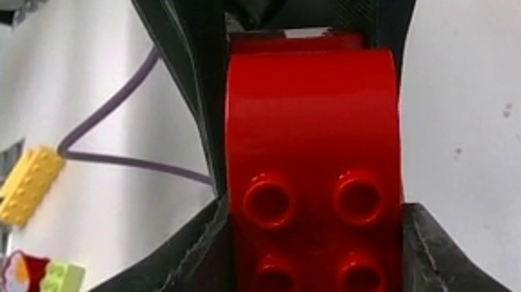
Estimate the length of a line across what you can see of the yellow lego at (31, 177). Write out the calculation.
Physical size ≈ 9.5 cm
Opposite edges: (2, 222), (50, 149)
Size in pixels = √((50 - 2)² + (222 - 149)²) = 87 px
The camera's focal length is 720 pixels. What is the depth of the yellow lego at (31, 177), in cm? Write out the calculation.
Distance = focal length × physical size / size in pixels = 720 × 9.5 / 87 = 78.6 cm
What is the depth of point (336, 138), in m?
0.132
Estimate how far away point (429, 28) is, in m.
0.519
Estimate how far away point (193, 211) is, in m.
0.615
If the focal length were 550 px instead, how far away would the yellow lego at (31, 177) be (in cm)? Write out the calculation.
Distance = focal length × physical size / size in pixels = 550 × 9.5 / 87 = 60.1 cm
